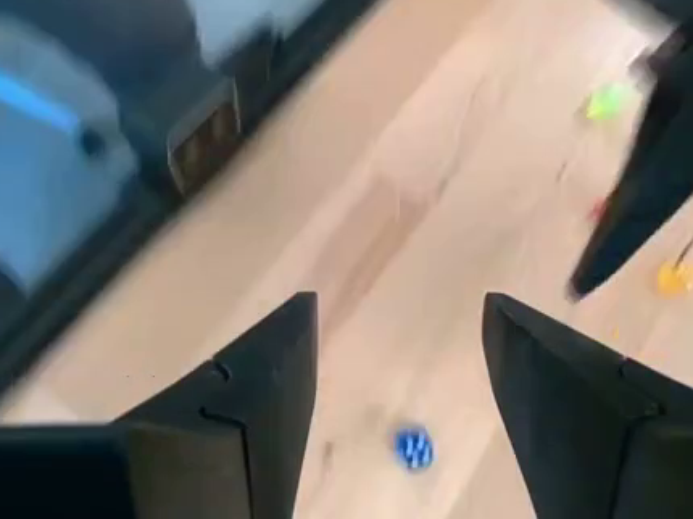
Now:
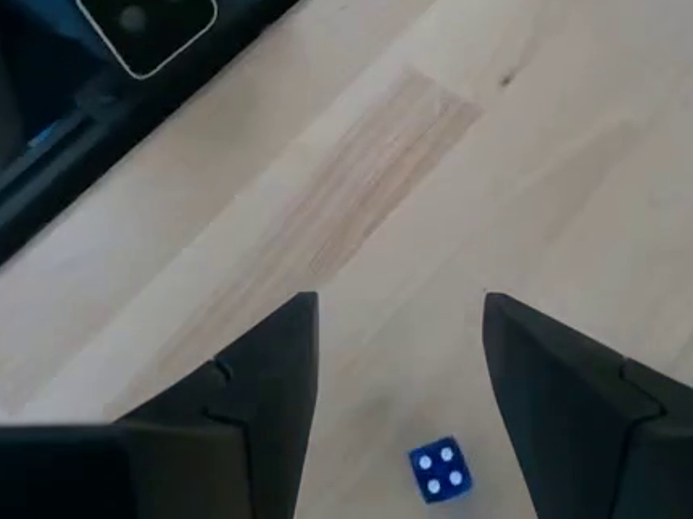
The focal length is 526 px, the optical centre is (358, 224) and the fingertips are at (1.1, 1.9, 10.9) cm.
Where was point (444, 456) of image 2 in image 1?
[419, 443]
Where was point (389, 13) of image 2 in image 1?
[359, 125]
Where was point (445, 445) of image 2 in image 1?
[420, 435]
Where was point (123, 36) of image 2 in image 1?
[184, 164]
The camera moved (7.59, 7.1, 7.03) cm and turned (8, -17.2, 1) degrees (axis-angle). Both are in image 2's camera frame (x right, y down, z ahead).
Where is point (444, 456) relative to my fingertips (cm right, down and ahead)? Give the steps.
In image 1: (419, 443)
Lens distortion: small
Without the rotation = (419, 443) rotated by (-8, 17.2, -1) degrees = (608, 558)
Shift in x = 608 - 444 = 164 px
Pixels from centre = 608 - 358 = 250 px
Depth = (focal length * move right - pixels from centre * move ahead) / shift = (526 * 7.59 - 250 * 7.03) / 164 = (3992.34 - 1757.5) / 164 = 2234.84 / 164 = 13.6 cm
Right of the camera = (x - centre x) * depth / focal length = (444 - 358) * 13.6 / 526 = 2.2 cm
Down from the camera = (y - centre y) * depth / focal length = (456 - 224) * 13.6 / 526 = 6.0 cm
From the fingertips = (right, down, depth) - fingertips = (2.2, 6.0, 13.6) - (1.1, 1.9, 10.9) = (1.1, 4.1, 2.7) cm
Would closing now pinch that exact spot? no
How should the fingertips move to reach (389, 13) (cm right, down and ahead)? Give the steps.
In image 1: (359, 125)
Lens distortion: small
Without the rotation = (359, 125) rotated by (-8, 17.2, -1) degrees = (520, 196)
Shift in y = 196 - 13 = 183 px
Pixels from centre = 196 - 224 = -28 px
Depth = (focal length * move down - pixels from centre * move ahead) / shift = (526 * 7.1 - (-28) * 7.03) / 183 = (3734.6 - (-196.84)) / 183 = 3931.44 / 183 = 21.5 cm
Right of the camera = (x - centre x) * depth / focal length = (389 - 358) * 21.5 / 526 = 1.3 cm
Down from the camera = (y - centre y) * depth / focal length = (13 - 224) * 21.5 / 526 = -8.6 cm
From the fingertips = (right, down, depth) - fingertips = (1.3, -8.6, 21.5) - (1.1, 1.9, 10.9) = (0.2, -10.5, 10.6) cm
Would closing now pinch that exact spot? no
